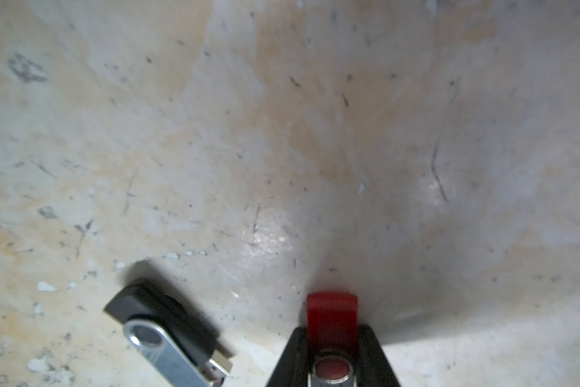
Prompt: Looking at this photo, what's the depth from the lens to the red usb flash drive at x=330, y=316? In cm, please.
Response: ~8.2 cm

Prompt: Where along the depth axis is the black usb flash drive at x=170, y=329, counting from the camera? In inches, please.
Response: ~3.3 in

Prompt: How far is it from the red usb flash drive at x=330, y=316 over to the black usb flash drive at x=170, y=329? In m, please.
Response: ~0.056 m

